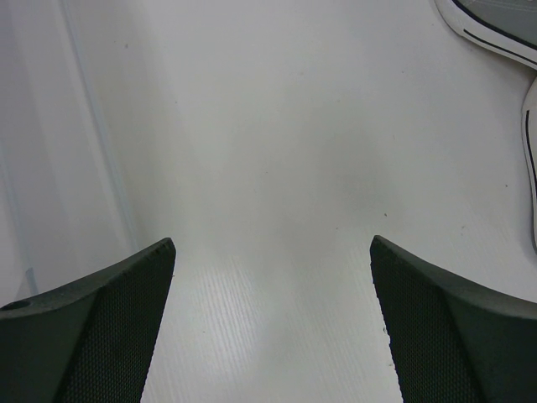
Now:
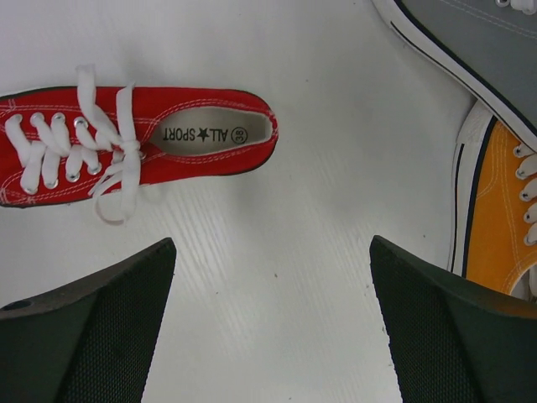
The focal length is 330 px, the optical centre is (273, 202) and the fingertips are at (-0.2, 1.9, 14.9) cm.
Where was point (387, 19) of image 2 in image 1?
[459, 29]
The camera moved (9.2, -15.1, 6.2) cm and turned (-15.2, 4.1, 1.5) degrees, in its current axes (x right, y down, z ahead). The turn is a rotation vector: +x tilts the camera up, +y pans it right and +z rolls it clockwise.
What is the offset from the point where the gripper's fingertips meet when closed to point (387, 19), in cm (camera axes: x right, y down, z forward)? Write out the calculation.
Same point in image 1: (459, 29)
Lens distortion: small
With the camera's turn undone = (459, 29) rotated by (15.2, -4.1, -1.5) degrees = (456, -99)
Parallax in y = -99 − 19 = -118 px
Pixels from centre = -99 − 202 = -301 px
Depth = (focal length × move down − pixels from centre × move ahead) / parallax = (330 × (-15.1) − (-301) × 6.2) / (-118) = (-4983 − (-1866.2)) / (-118) = -3116.8 / (-118) = 26.4 cm
Right of the camera ≈ 9.2 cm
Down from the camera ≈ -14.8 cm
Offset = (right, down, depth) − fingertips = (9.2, -14.8, 26.4) − (-0.2, 1.9, 14.9) = (9.4, -16.7, 11.5) cm
Between the fingers? no
